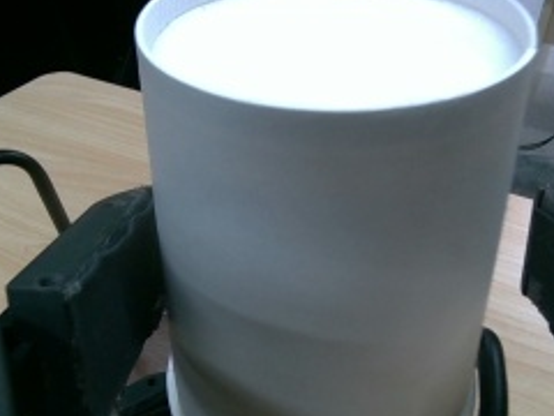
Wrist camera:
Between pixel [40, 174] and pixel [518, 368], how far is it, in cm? 24.1 cm
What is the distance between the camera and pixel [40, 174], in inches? 8.1 in
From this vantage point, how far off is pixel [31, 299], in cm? 6.5 cm
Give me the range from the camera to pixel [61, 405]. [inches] 2.7 in
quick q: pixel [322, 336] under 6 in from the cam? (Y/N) Y
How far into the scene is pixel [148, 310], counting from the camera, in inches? 3.4 in
